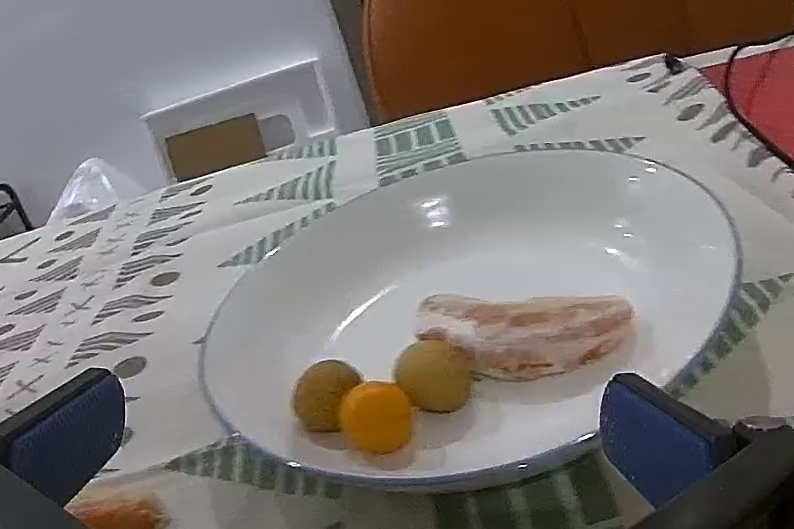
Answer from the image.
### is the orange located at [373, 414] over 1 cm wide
Yes.

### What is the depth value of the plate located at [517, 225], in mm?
The depth is 336 mm.

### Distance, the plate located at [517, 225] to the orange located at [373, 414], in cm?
I get 12.9 cm.

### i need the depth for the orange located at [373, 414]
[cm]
Close to 24.4 cm.

